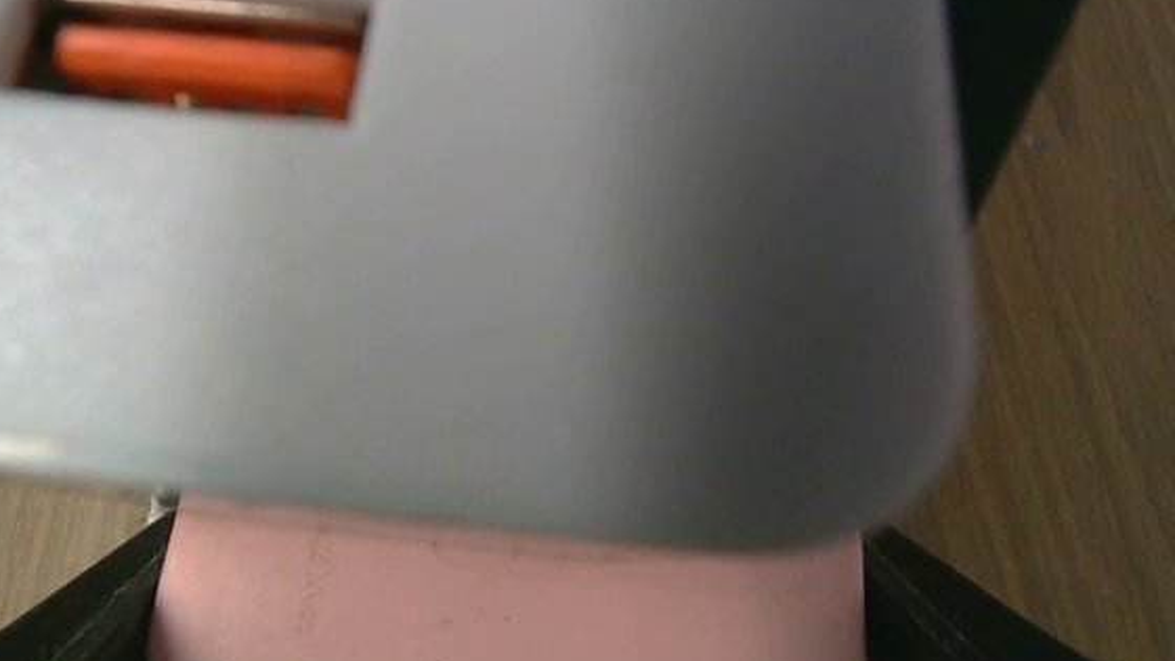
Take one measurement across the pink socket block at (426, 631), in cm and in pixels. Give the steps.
Physical size ≈ 6.2 cm
Opposite edges: (155, 615), (863, 658)
Size in pixels = √((863 - 155)² + (658 - 615)²) = 709 px
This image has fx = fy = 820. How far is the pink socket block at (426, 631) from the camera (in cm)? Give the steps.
Distance from the camera = focal length × physical size / size in pixels = 820 × 6.2 / 709 = 7.2 cm
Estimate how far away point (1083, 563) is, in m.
0.152
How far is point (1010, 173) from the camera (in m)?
0.185
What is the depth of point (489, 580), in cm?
7.2
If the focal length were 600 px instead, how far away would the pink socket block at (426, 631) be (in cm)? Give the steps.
Distance from the camera = focal length × physical size / size in pixels = 600 × 6.2 / 709 = 5.2 cm
